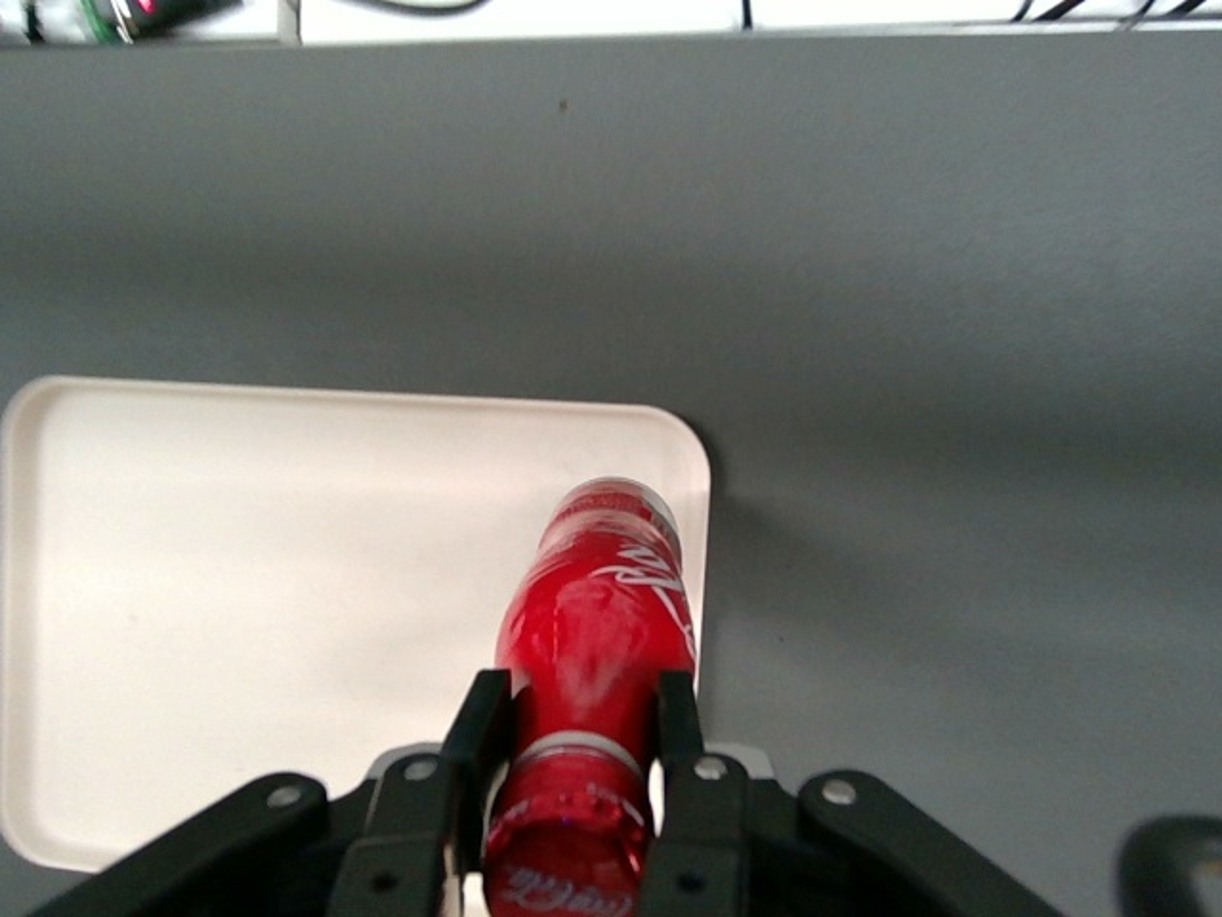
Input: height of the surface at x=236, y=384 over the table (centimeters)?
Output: 0.0 centimeters
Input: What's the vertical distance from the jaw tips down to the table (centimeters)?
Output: 21.2 centimeters
